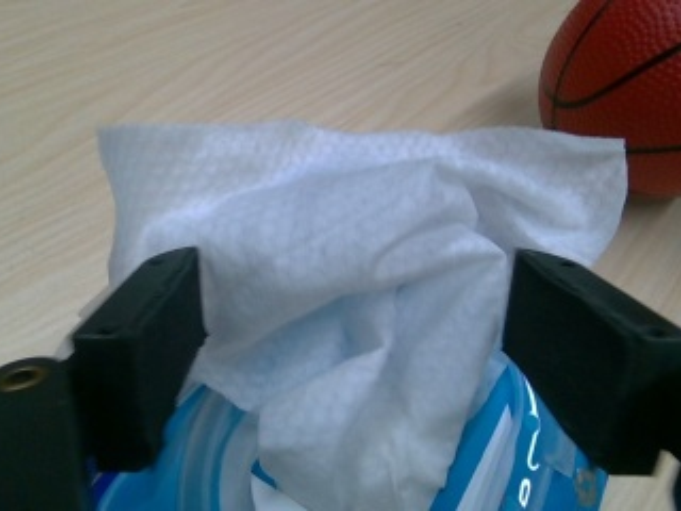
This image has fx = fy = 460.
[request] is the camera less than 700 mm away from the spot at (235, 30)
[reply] yes
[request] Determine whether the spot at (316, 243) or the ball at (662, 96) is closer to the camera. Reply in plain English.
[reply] The closer one is the spot at (316, 243).
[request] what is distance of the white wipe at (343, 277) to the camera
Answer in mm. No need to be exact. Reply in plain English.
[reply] Somewhere near 92 mm.
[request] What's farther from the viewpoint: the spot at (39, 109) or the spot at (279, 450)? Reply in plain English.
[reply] Looks like the spot at (39, 109).
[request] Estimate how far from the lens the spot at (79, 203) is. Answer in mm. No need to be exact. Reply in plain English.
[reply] Depth: 217 mm.
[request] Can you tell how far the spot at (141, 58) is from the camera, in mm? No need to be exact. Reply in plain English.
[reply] Depth: 286 mm.
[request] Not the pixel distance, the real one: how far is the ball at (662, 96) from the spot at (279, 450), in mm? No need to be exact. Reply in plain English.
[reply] About 226 mm, straight-line.
